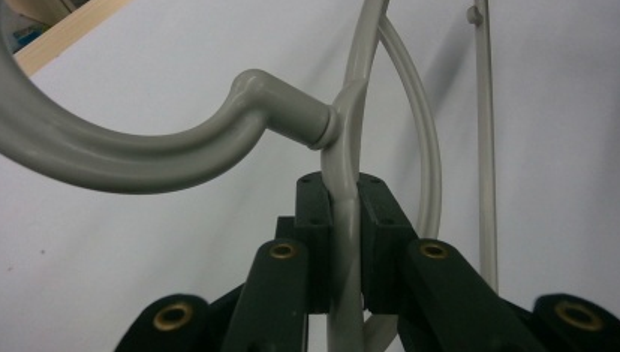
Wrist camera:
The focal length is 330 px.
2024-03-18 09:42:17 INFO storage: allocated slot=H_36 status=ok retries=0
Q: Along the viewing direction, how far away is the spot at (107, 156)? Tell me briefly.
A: Around 5.9 cm.
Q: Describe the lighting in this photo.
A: Dim and soft
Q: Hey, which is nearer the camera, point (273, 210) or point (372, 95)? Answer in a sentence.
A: It's point (273, 210).
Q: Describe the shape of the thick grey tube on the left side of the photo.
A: Curved, like an arc
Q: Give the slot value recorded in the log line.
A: H_36
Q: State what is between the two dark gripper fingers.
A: A grey tube
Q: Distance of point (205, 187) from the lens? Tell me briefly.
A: About 23.7 cm.
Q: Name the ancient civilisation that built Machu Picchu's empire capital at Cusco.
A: The Inca civilisation had its capital at Cusco.
